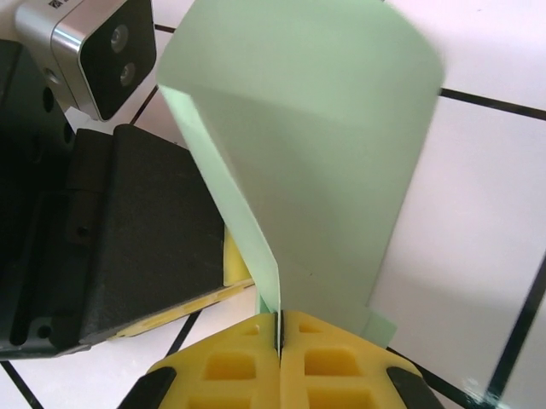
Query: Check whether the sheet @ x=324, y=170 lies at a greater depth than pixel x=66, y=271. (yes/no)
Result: Yes
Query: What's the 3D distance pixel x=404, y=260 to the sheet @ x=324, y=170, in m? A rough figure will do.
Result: 0.05 metres
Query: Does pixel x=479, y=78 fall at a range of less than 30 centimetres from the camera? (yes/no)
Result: Yes
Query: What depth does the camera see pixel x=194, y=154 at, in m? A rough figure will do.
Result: 0.10 metres
